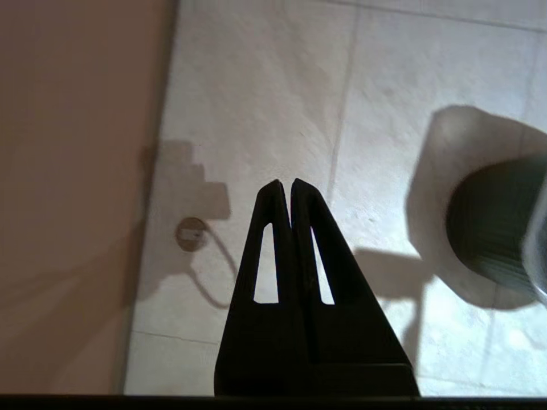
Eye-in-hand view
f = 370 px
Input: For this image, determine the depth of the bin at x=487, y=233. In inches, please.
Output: Around 20.9 inches.
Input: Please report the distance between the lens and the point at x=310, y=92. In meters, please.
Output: Around 0.644 meters.
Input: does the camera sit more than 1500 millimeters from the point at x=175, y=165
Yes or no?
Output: No.
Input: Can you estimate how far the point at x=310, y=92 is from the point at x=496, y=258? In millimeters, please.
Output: Around 381 millimeters.
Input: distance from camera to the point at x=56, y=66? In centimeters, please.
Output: Around 35.3 centimeters.
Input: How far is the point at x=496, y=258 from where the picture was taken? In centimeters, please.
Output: Around 52.3 centimeters.
